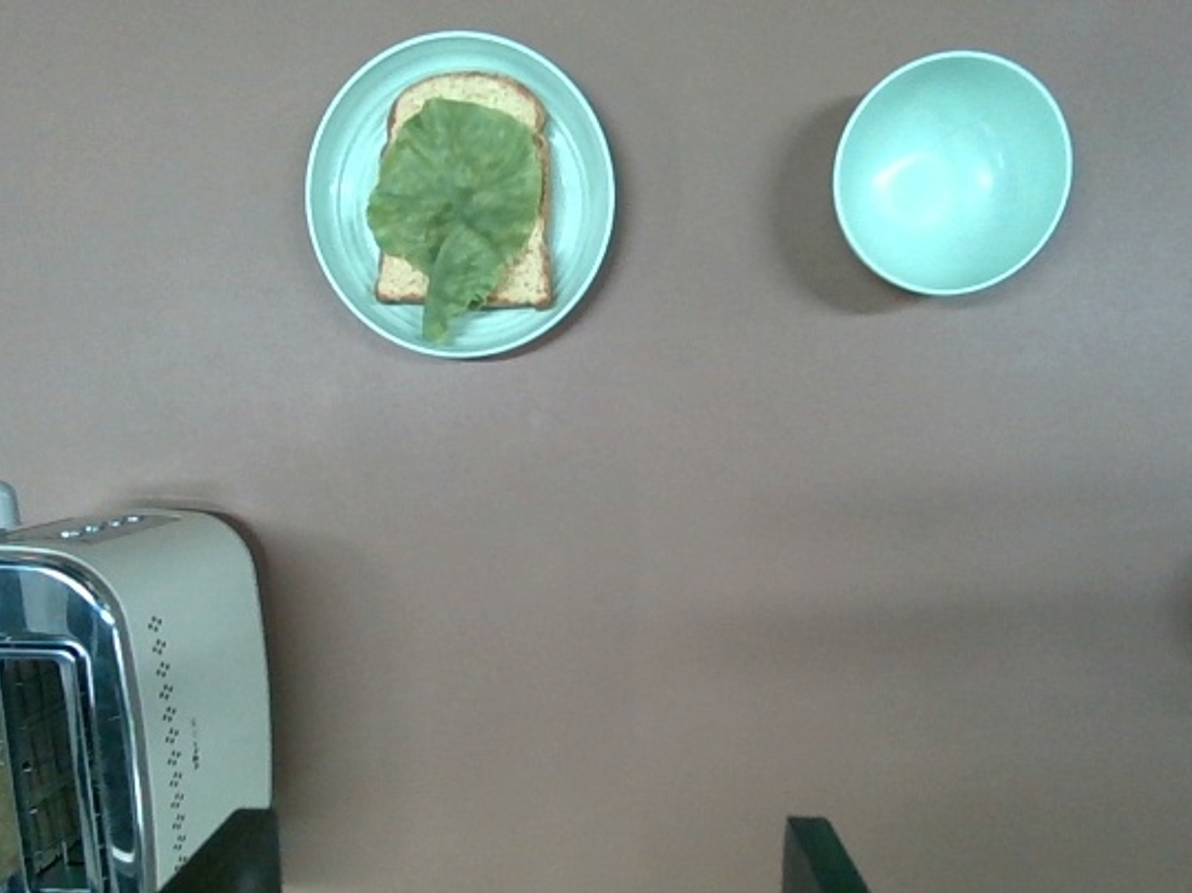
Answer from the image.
[request] Does the bowl surpass 10 inches in width?
[reply] no
[request] i need the depth for the bowl
[reply] about 20.8 inches
